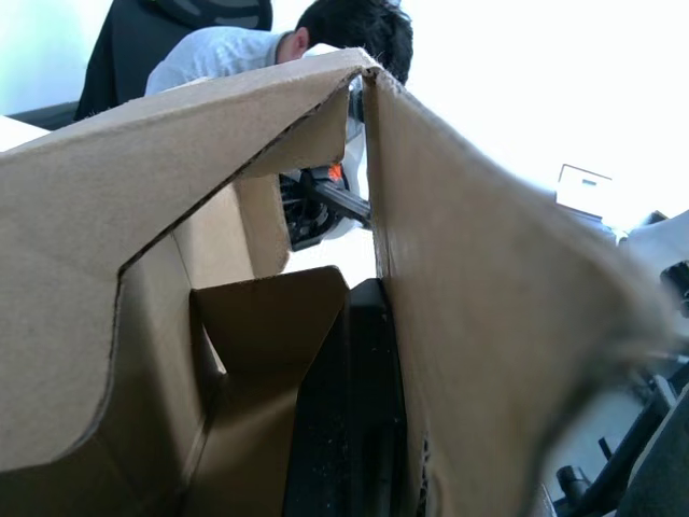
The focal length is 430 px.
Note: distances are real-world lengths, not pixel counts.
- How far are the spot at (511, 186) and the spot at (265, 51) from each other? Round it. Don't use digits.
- ninety-five centimetres
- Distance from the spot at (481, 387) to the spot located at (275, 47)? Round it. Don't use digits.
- ninety-five centimetres
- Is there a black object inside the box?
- Yes, there is a black object inside the box.
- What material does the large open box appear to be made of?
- The box appears to be made of cardboard.
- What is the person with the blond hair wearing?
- The person's hair is dark, and the top is light-coloured.
